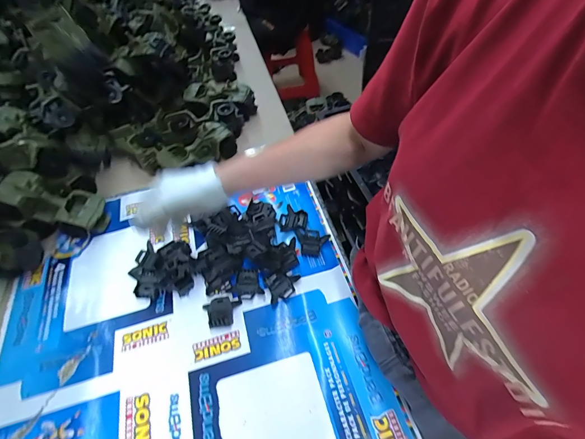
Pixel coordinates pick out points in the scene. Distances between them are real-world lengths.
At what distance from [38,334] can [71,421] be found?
0.172m

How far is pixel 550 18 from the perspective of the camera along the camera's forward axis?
0.506 ft

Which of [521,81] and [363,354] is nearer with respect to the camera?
[521,81]

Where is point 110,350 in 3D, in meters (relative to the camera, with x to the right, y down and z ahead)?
(-0.307, 0.220, 0.527)

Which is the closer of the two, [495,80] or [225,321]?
[495,80]

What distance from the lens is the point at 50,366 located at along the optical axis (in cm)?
51.3

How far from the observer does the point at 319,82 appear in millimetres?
2055

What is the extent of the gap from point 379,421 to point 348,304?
0.568 feet

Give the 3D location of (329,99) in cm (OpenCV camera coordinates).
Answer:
(13.8, -44.2, 115.9)

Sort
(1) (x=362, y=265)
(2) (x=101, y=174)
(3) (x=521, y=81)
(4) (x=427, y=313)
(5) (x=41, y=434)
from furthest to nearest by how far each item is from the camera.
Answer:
(2) (x=101, y=174) > (5) (x=41, y=434) > (1) (x=362, y=265) > (4) (x=427, y=313) > (3) (x=521, y=81)

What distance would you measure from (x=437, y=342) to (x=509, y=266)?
119 millimetres

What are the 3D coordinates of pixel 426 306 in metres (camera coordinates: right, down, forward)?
(0.113, 0.074, 0.265)

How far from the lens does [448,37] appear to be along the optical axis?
0.721ft

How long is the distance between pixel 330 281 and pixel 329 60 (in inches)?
78.18

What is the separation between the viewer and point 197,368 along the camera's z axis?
500 millimetres

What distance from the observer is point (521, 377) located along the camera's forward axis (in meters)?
0.183

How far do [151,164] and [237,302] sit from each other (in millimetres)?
390

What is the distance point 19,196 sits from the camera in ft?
1.879

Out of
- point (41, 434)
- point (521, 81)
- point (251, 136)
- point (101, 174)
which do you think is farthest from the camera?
point (251, 136)

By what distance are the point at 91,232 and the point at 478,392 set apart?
27.30 inches

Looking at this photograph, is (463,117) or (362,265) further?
(362,265)

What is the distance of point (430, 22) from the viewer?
22.7 centimetres

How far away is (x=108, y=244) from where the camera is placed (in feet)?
2.163
